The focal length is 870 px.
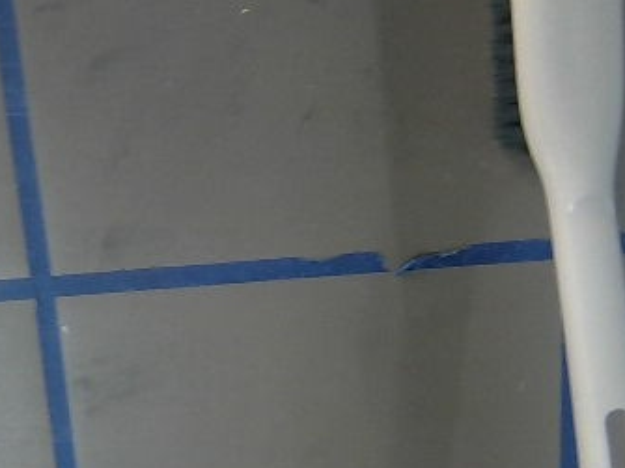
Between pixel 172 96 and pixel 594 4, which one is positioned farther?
pixel 172 96

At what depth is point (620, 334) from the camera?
1.076 ft

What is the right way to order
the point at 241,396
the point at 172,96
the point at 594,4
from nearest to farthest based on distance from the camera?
the point at 594,4 < the point at 172,96 < the point at 241,396

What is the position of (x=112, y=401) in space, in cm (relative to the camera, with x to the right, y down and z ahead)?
(-9.2, 7.8, 39.0)

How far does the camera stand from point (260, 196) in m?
0.380

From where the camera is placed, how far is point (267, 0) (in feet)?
1.200

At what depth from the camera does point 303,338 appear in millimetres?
394

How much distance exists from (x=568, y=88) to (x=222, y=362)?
0.184 meters

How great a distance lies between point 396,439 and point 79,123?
0.204 meters

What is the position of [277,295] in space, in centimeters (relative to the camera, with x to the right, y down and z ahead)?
(-1.6, 2.8, 38.9)

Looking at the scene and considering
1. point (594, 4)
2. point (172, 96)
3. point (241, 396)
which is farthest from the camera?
point (241, 396)

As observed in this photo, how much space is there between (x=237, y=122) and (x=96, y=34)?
70 millimetres

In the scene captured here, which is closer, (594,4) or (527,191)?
(594,4)

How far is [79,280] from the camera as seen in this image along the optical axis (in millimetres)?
379

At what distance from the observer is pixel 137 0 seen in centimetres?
36.0

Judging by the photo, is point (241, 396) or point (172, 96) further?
point (241, 396)

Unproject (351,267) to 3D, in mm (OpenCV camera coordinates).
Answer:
(17, 15, 390)

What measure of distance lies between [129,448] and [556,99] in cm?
23.8

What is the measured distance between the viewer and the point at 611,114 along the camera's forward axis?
0.332 metres

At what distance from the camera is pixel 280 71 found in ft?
1.219

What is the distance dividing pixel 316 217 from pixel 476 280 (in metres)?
0.078

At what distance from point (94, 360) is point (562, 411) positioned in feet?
0.714

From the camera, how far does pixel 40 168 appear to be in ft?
1.209
